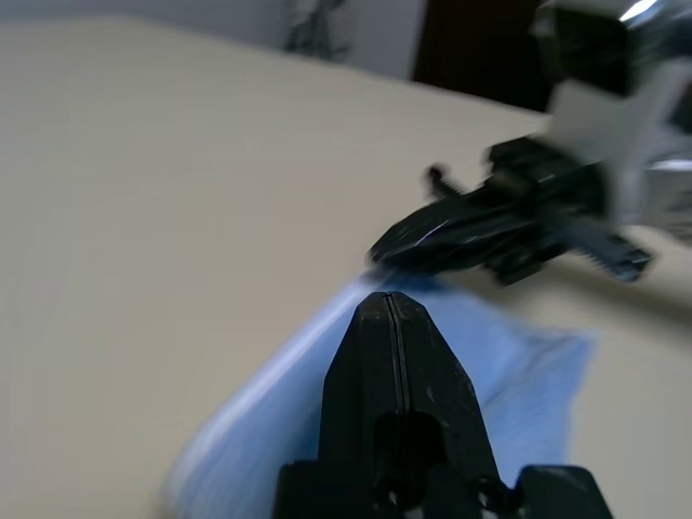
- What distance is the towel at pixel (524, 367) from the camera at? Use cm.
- about 22.3cm
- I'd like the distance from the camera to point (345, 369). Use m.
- about 0.085m
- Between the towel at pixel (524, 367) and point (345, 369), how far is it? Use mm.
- about 170mm
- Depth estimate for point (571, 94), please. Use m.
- about 0.215m
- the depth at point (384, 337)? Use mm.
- about 89mm
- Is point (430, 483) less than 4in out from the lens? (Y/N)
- Y
